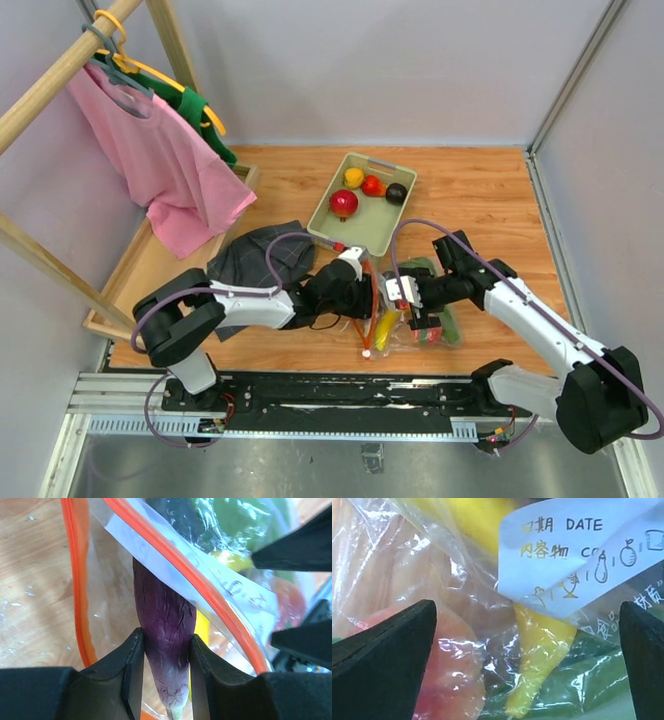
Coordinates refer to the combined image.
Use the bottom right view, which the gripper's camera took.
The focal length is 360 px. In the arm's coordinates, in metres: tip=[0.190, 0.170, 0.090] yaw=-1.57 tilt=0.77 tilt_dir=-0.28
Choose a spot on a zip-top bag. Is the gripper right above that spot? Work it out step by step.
Zip-top bag: at (526, 575)
Where the gripper would land: (526, 610)
Error right in the picture ~ -0.002 m
Error up in the picture ~ 0.017 m
Picture right, in the arm's axes = (cos(yaw), sin(yaw)) = (cos(-1.57), sin(-1.57)) = (0.001, -1.000)
Picture up, in the arm's axes = (-sin(yaw), cos(yaw)) = (1.000, 0.001)
Move = error right * picture right + error up * picture up = -0.002 * (0.001, -1.000) + 0.017 * (1.000, 0.001) = (0.017, 0.002) m
New position = tip + move = (0.190, 0.170) + (0.017, 0.002) = (0.207, 0.172) m
Length of the move = sqrt(0.017**2 + 0.002**2) = 0.017 m
Lined up (within 0.02 m)? 0.017 < 0.02, so yes
